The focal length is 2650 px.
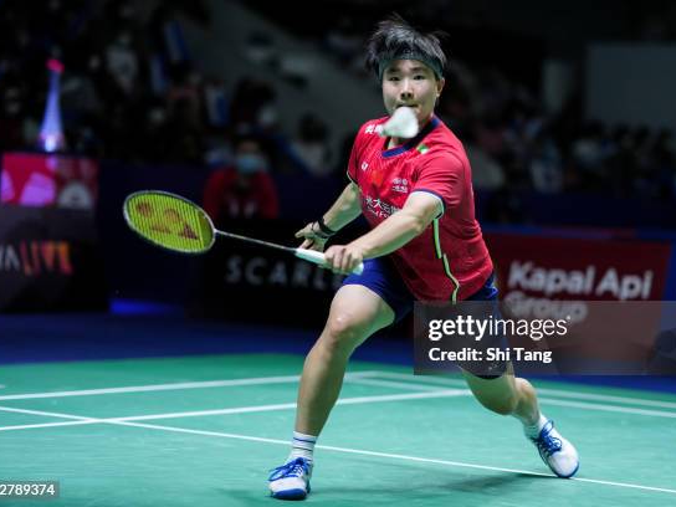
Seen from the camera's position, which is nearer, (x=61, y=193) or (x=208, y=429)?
(x=208, y=429)

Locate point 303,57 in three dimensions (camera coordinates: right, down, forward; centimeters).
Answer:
(-55, -313, 4243)

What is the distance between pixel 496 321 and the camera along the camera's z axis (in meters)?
11.5

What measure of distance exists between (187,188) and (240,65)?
1107 centimetres

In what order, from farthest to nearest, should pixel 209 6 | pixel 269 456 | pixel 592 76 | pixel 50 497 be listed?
pixel 592 76
pixel 209 6
pixel 269 456
pixel 50 497

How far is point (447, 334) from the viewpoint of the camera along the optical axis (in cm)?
1201

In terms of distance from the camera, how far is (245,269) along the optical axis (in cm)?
2555

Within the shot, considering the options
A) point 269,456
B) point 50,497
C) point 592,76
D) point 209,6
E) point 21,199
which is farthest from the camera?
point 592,76

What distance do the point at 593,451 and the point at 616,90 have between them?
115 feet

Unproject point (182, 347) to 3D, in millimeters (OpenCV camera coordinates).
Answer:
(-1307, 786, 22205)

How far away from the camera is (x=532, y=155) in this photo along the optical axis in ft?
139

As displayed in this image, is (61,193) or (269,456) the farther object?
(61,193)

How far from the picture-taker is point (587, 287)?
21998mm

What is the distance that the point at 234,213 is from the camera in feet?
85.6

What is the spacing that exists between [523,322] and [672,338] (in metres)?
1.58

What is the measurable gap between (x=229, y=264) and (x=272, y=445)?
12428mm

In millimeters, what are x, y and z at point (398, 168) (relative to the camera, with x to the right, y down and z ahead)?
(249, -352, 10966)

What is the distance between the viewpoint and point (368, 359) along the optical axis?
2159 centimetres

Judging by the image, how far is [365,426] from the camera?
48.7 feet

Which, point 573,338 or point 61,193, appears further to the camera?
point 61,193

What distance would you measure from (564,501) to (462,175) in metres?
1.46

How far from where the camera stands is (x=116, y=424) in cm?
1432

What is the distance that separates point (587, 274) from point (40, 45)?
12.4m
